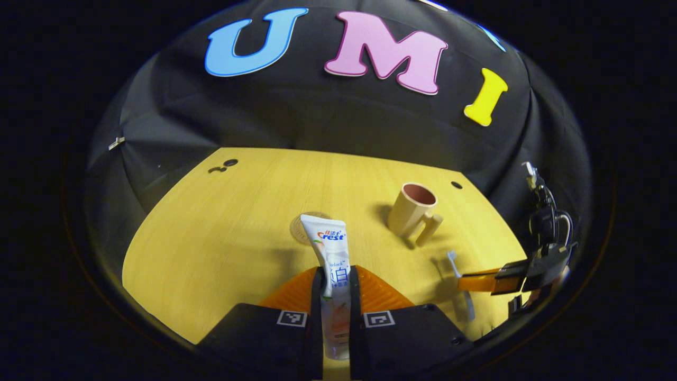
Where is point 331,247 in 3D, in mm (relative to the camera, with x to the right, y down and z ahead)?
(-5, 47, 128)

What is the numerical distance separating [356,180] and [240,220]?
33.2 cm

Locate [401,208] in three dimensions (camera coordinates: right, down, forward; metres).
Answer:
(0.118, 0.030, 0.299)

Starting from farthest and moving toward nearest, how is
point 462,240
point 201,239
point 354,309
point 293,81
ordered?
point 293,81 > point 462,240 > point 201,239 > point 354,309

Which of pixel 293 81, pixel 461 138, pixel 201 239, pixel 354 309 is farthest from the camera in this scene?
pixel 461 138

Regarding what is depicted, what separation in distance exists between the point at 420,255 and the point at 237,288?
0.341 m

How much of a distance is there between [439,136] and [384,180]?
0.982 feet

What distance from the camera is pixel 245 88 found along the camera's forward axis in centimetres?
36.5

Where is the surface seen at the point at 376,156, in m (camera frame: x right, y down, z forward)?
(0.144, -0.162, 0.604)

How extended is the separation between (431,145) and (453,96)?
235mm

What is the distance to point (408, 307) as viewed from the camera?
66 mm

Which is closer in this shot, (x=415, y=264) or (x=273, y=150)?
(x=415, y=264)

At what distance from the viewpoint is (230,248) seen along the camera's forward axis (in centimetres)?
25.0

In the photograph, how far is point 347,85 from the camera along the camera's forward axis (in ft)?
1.298

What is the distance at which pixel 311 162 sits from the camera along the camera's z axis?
0.540 m

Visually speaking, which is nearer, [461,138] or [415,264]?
[415,264]

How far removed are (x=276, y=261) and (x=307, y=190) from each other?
221mm

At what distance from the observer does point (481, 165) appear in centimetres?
57.0

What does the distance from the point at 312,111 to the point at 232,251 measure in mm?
477

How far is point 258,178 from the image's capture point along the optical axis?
1.426 ft

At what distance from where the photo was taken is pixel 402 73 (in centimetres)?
35.0

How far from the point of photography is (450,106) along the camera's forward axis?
1.340 ft

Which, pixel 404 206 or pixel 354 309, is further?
pixel 404 206
